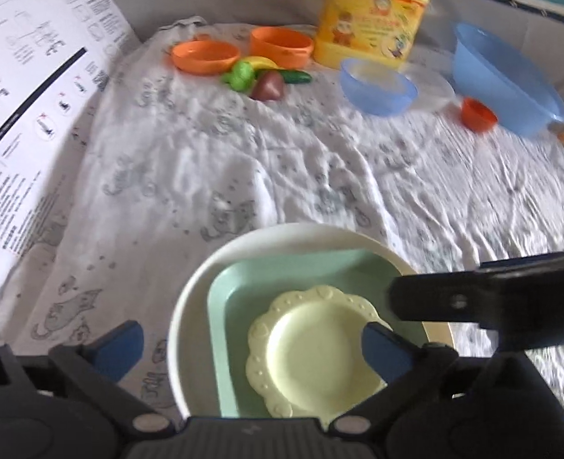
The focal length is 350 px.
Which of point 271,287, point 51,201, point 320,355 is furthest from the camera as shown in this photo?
point 51,201

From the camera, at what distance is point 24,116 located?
10.55 inches

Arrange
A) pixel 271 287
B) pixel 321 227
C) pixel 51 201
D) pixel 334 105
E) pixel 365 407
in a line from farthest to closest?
pixel 334 105, pixel 51 201, pixel 321 227, pixel 271 287, pixel 365 407

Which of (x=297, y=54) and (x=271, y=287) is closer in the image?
(x=271, y=287)

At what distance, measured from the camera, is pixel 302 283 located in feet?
0.768

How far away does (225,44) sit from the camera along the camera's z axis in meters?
0.441

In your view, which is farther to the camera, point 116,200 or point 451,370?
point 116,200

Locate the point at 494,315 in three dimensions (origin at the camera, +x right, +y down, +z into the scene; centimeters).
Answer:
(6.8, 2.6, 9.2)

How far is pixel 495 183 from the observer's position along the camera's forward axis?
15.41 inches

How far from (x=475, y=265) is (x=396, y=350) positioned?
23.2 cm

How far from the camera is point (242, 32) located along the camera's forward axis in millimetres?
507

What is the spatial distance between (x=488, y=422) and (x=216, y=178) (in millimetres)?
277

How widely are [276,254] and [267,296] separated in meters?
0.032

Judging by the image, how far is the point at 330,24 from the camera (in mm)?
437

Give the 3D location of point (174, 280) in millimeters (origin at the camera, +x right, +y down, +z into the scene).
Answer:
(-76, 36, 232)

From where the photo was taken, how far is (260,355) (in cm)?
19.6

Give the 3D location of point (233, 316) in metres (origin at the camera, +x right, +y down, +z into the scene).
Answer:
(-0.030, 0.056, 0.213)

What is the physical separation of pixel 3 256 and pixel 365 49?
0.526 metres

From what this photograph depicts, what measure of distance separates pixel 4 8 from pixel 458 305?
1.682ft

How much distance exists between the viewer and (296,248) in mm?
247

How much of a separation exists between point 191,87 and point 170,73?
4.6cm

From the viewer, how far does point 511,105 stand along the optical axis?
451 millimetres
